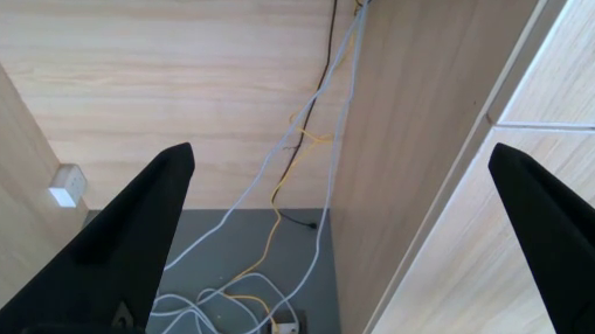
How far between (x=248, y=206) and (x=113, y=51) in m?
0.545

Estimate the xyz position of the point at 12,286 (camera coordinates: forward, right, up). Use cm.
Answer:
(83.1, -59.1, -24.9)

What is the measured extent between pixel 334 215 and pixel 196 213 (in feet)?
1.305

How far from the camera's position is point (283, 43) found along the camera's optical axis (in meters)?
0.756

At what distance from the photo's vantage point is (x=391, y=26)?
0.579 meters

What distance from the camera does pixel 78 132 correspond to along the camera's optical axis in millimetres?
922

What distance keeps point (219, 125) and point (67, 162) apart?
0.409 meters

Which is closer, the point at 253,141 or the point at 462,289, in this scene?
the point at 462,289

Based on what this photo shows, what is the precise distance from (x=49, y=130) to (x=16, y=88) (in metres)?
0.122

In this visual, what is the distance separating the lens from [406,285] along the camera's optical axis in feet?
1.736

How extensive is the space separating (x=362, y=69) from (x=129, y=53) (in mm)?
454

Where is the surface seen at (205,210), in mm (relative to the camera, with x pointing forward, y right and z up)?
(1131, -265, -130)

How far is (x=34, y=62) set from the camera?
78.4 cm

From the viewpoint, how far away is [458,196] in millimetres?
383

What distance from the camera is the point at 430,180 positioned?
17.02 inches

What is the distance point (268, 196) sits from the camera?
1.111 meters

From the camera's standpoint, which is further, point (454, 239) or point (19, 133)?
point (19, 133)

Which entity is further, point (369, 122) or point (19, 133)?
point (19, 133)

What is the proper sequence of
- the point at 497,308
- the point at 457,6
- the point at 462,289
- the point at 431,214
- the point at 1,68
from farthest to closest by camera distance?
1. the point at 1,68
2. the point at 497,308
3. the point at 462,289
4. the point at 431,214
5. the point at 457,6

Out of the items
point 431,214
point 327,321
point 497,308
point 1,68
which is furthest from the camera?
point 327,321

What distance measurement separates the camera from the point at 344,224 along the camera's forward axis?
914mm

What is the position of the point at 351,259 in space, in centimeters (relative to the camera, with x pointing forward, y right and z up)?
(83.5, 11.7, -20.4)

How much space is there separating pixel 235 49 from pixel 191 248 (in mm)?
567
